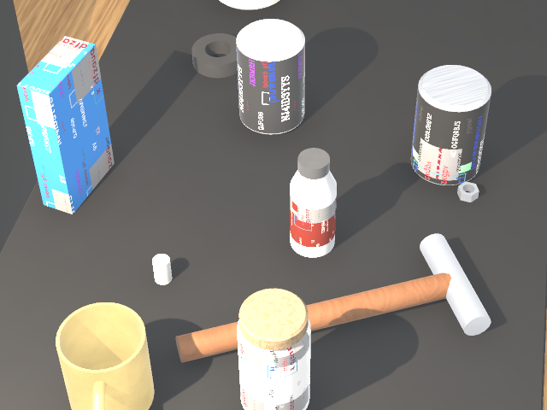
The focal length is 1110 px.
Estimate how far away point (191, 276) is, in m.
1.093
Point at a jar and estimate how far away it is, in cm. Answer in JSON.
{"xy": [274, 351], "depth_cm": 89.4}
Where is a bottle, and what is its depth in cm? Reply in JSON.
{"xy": [313, 205], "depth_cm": 105.6}
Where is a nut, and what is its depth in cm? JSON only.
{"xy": [467, 195], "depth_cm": 115.5}
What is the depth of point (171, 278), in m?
1.087
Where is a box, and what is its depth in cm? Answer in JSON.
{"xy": [67, 123], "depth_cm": 108.9}
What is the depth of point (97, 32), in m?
2.595
